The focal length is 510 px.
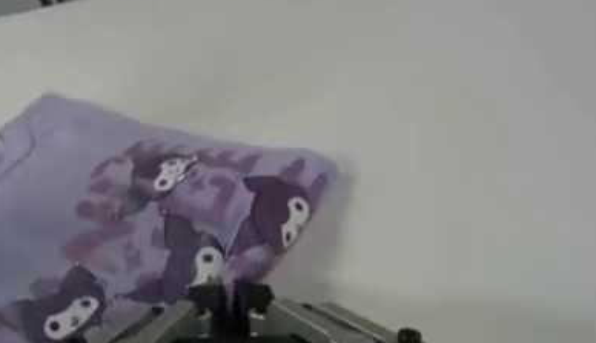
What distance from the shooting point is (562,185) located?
0.24m

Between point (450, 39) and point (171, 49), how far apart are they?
9.50 inches

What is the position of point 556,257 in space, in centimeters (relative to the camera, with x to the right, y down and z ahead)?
(10.3, 3.5, 21.4)

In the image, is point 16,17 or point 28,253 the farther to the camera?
point 16,17

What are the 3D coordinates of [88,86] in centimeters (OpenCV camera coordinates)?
(-19.2, -7.7, 45.4)

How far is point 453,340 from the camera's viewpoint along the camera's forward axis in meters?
0.20

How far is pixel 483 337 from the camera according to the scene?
0.20 m

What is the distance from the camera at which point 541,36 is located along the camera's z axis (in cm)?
33.7

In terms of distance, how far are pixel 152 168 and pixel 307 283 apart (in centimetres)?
13.4

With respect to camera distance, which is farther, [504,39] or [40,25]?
[40,25]

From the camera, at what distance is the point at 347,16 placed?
423 millimetres

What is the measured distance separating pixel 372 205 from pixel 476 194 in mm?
49

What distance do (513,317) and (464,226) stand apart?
0.164 feet

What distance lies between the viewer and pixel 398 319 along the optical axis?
0.21 meters

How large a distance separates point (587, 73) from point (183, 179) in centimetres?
23.2

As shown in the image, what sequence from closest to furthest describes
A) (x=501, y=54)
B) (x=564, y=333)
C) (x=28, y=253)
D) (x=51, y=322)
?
(x=564, y=333), (x=51, y=322), (x=28, y=253), (x=501, y=54)

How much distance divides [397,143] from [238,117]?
0.12 meters

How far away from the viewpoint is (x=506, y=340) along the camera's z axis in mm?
193

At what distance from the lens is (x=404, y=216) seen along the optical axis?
0.826 feet

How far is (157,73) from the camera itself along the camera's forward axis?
437 mm

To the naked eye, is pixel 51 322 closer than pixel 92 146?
Yes

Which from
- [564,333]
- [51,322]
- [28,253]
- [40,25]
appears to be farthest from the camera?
[40,25]

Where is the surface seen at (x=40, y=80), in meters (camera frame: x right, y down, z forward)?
(-0.259, -0.092, 0.496)
